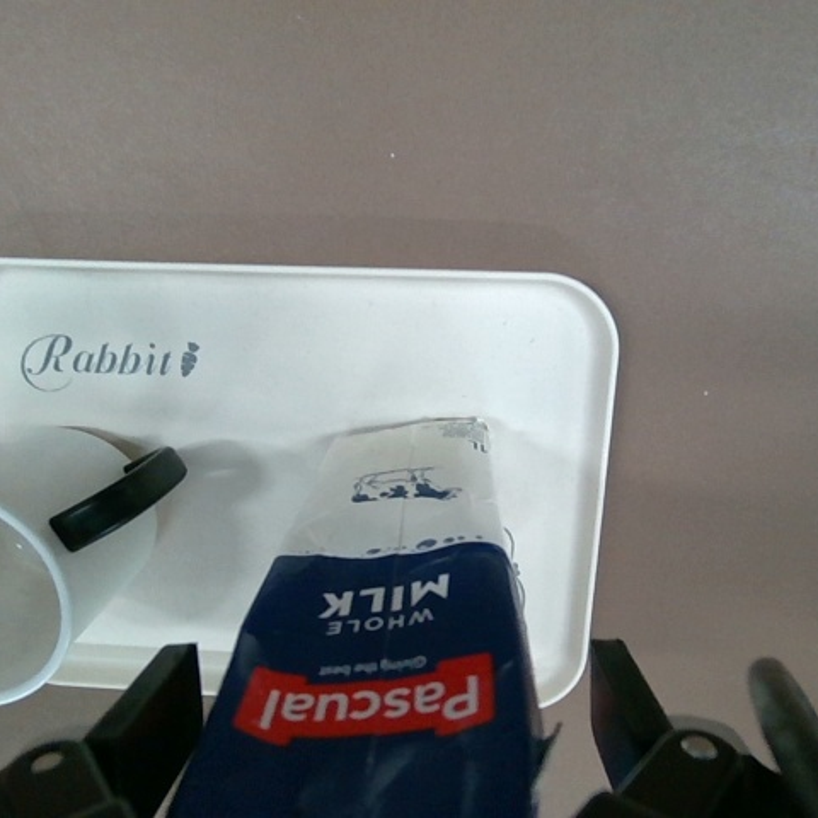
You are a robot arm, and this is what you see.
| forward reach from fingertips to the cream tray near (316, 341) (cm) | 14.6 |
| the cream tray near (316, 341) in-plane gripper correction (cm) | left 4.3 and up 7.5 |
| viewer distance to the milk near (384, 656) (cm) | 13.1 |
